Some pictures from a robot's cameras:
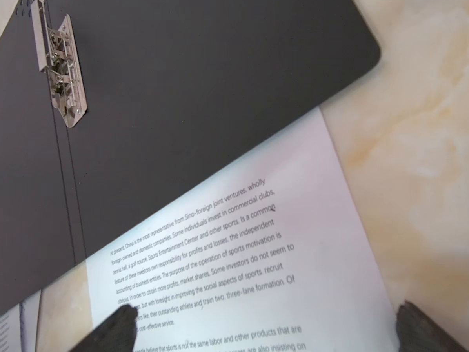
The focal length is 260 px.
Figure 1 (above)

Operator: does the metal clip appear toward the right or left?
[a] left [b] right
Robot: [a] left
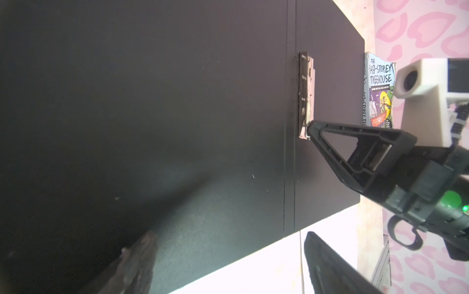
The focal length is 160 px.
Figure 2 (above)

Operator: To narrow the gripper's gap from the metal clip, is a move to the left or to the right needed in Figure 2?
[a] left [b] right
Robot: [b] right
